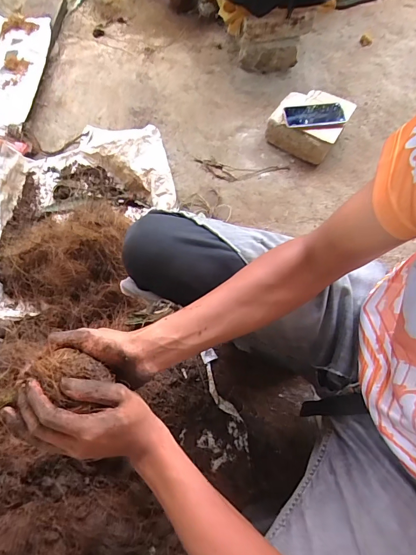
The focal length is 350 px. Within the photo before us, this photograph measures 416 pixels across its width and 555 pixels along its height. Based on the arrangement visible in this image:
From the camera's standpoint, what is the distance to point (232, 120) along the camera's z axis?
106.5cm

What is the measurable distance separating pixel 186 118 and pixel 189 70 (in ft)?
0.750

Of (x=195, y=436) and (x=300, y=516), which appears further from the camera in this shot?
(x=195, y=436)

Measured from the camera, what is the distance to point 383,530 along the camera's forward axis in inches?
14.62

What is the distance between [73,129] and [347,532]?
1124mm

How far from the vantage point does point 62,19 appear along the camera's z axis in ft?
3.983

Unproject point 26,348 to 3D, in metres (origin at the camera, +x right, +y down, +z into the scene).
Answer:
(-0.382, 0.150, 0.733)

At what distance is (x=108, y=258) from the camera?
766 mm

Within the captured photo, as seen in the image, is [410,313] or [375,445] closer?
[410,313]

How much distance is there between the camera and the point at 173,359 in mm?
404

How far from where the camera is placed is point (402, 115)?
3.474 feet

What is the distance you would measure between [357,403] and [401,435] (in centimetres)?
6.6

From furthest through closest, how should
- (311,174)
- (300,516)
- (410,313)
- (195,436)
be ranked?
(311,174), (195,436), (300,516), (410,313)

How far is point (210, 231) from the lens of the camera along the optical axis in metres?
0.471

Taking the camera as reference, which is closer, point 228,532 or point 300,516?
point 228,532

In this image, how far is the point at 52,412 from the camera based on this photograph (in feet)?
1.080

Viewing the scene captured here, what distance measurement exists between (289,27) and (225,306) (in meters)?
1.041

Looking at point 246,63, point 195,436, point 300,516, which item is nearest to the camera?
point 300,516

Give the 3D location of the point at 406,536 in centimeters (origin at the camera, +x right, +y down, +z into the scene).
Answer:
(21.0, 27.4, 36.9)

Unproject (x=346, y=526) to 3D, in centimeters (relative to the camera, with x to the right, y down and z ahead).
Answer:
(15.2, 27.3, 38.3)

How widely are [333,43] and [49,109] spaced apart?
3.175 ft

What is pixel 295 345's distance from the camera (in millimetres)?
509

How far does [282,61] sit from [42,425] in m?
1.224
